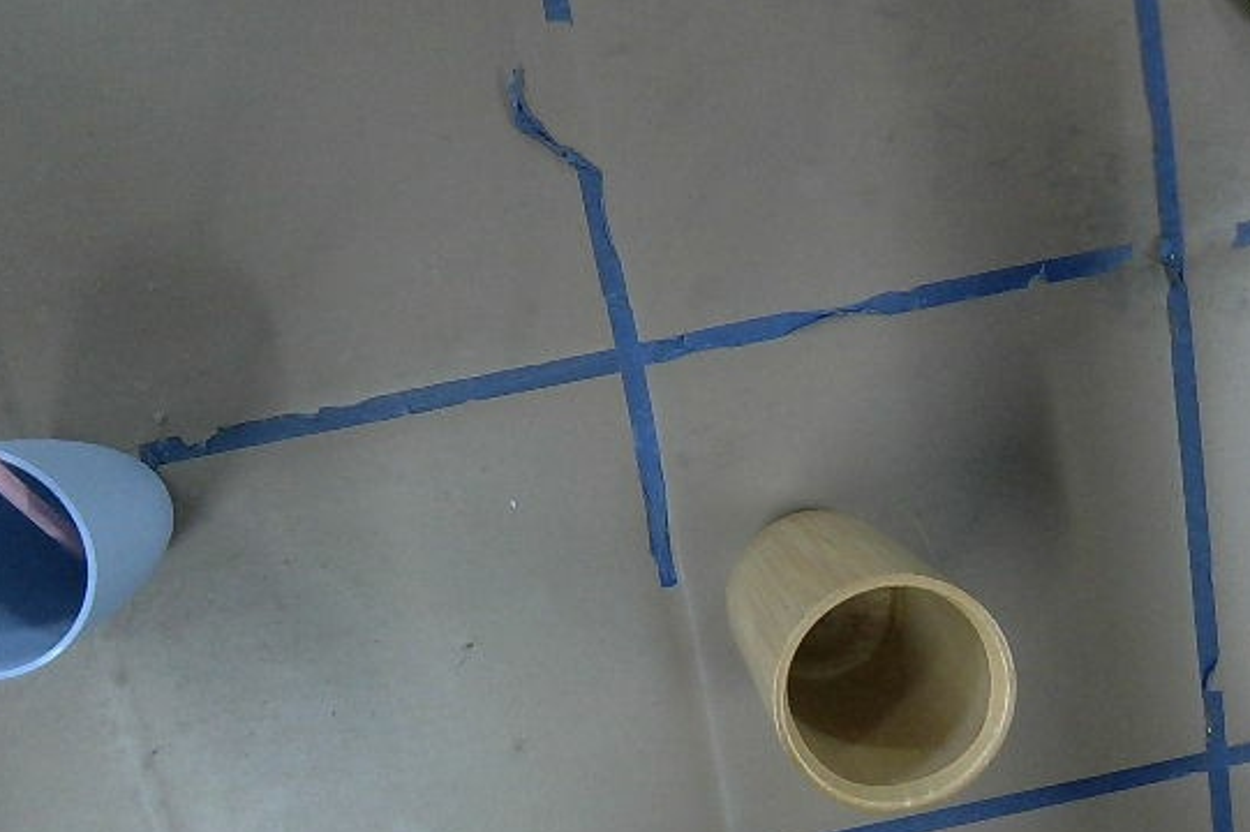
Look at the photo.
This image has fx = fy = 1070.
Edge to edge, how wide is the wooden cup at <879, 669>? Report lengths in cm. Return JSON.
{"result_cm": 7.7}

